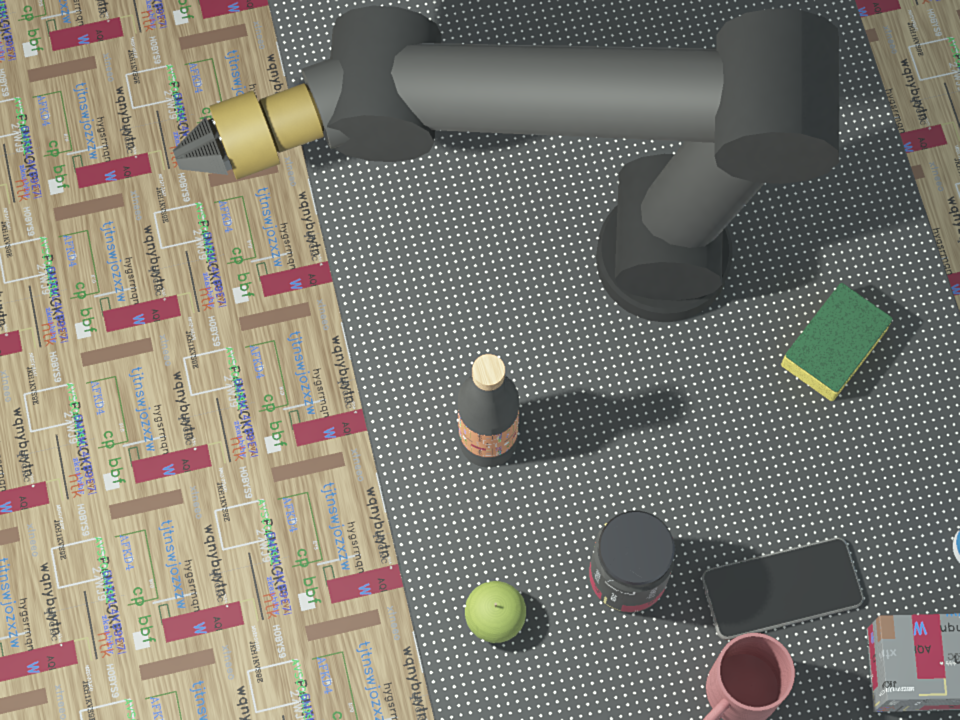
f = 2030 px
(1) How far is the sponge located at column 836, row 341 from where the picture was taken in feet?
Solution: Roughly 6.9 ft
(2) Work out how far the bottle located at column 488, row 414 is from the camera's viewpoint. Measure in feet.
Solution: Roughly 6.4 ft
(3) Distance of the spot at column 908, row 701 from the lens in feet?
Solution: Roughly 6.4 ft
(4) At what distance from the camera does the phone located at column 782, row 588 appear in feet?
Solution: Roughly 6.7 ft
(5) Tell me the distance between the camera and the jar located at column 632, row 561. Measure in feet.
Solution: Roughly 6.4 ft
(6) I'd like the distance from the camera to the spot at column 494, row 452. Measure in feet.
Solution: Roughly 6.7 ft
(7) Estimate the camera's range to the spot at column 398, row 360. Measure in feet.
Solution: Roughly 7.0 ft
